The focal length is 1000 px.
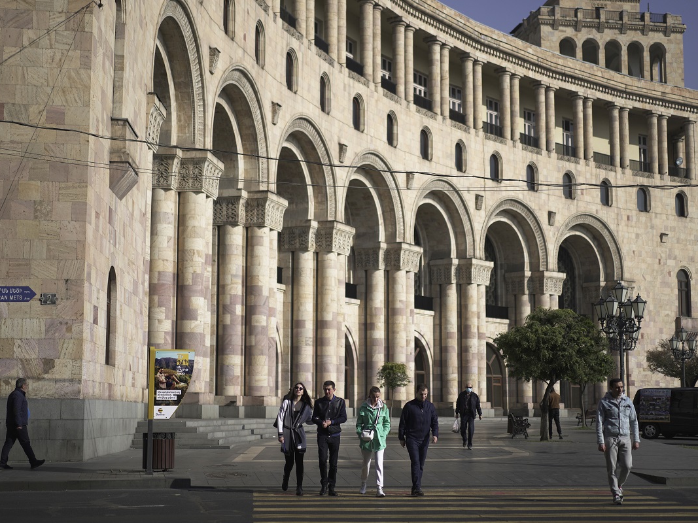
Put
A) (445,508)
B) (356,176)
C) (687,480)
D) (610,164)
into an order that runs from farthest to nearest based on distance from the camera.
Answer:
(610,164) > (356,176) > (687,480) > (445,508)

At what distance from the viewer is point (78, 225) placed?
1786 centimetres

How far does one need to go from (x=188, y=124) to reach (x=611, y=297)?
40.3ft

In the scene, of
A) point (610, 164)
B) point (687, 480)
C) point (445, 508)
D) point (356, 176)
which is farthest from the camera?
point (610, 164)

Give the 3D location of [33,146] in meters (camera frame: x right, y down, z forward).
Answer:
(-5.62, -2.05, 17.95)

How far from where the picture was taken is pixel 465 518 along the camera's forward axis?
11.6 meters

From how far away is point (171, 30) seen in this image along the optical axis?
26.0m

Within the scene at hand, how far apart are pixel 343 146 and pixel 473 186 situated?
32.8ft

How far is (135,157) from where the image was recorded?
20698 millimetres

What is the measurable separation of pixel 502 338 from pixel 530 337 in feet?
5.21

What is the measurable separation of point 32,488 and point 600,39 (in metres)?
49.1

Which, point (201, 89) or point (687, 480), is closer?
point (687, 480)

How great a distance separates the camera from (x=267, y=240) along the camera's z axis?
103 ft

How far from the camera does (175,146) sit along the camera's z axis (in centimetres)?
2598

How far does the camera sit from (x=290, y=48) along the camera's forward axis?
33.8 meters

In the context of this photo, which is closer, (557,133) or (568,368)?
(568,368)

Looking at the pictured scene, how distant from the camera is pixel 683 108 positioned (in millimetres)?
56206

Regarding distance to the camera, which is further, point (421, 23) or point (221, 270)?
point (421, 23)

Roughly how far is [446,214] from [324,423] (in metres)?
31.0

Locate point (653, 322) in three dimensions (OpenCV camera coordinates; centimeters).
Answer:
(1635, 328, 5362)

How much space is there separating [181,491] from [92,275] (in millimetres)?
5549

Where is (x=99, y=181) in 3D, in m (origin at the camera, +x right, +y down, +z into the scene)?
(-4.64, -1.49, 18.76)

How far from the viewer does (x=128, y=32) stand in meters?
20.9
